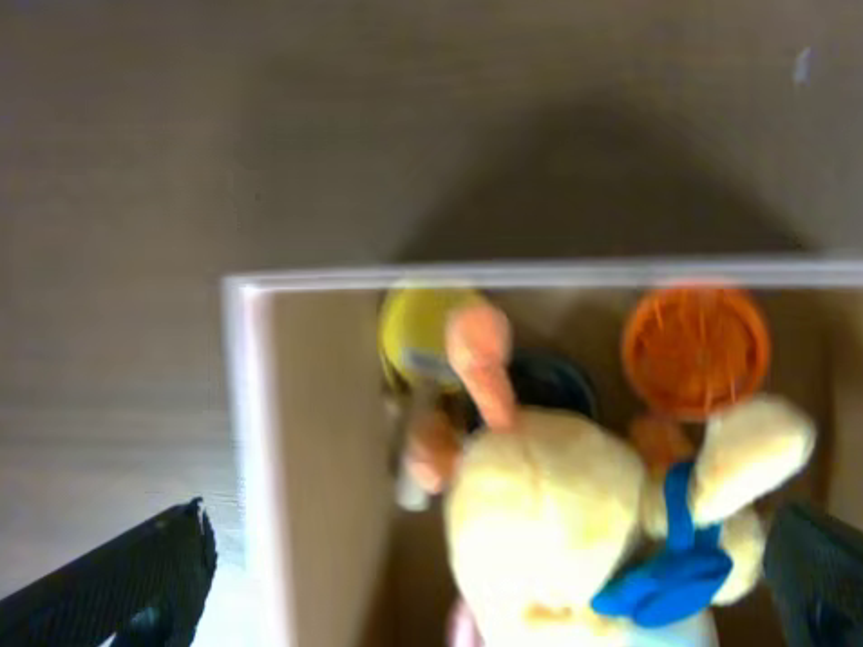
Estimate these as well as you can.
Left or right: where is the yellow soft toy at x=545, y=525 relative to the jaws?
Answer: right
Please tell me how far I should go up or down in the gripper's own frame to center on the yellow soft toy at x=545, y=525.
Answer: down by 5.5 centimetres
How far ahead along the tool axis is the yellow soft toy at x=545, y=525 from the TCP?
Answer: 5.8 centimetres
